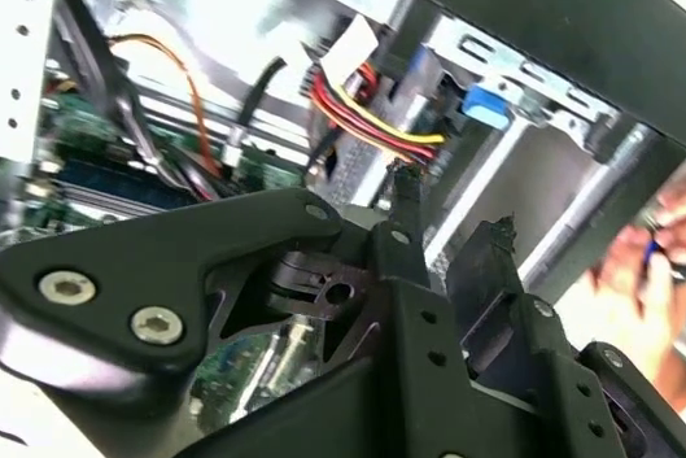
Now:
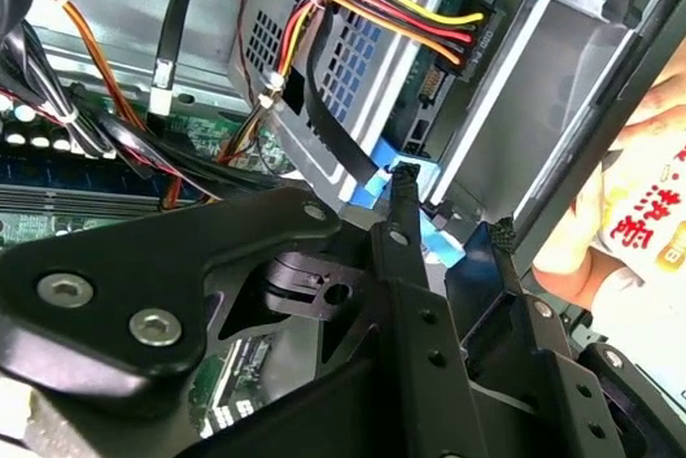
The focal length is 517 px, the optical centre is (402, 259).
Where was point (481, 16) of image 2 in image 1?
[441, 138]
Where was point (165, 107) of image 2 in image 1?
[234, 160]
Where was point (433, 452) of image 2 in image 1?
on the gripper
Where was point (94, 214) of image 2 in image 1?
hidden
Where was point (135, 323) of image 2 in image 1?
on the gripper
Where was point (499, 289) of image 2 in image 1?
on the gripper
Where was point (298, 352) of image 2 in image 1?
hidden
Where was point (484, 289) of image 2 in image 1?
on the gripper
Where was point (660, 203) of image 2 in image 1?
out of view
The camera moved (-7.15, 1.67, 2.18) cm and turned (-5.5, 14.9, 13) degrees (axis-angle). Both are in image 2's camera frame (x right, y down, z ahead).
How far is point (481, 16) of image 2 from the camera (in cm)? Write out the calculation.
In image 1: (441, 138)
Lens distortion: small
Corrected for the turn = (441, 138) rotated by (5.5, -14.9, -13) degrees = (270, 91)
Shift in x = 270 - 481 = -211 px
Pixels from centre = 270 - 402 = -132 px
Depth = (focal length × move right - pixels from centre × move ahead) / shift = (517 × (-7.15) - (-132) × 2.18) / (-211) = (-3696.55 - (-287.76)) / (-211) = -3408.79 / (-211) = 16.2 cm
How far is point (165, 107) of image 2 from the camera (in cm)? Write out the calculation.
In image 1: (234, 160)
Lens distortion: small
Corrected for the turn = (234, 160) rotated by (5.5, -14.9, -13) degrees = (34, 154)
Shift in x = 34 - 165 = -131 px
Pixels from centre = 34 - 402 = -368 px
Depth = (focal length × move right - pixels from centre × move ahead) / shift = (517 × (-7.15) - (-368) × 2.18) / (-131) = (-3696.55 - (-802.24)) / (-131) = -2894.31 / (-131) = 22.1 cm
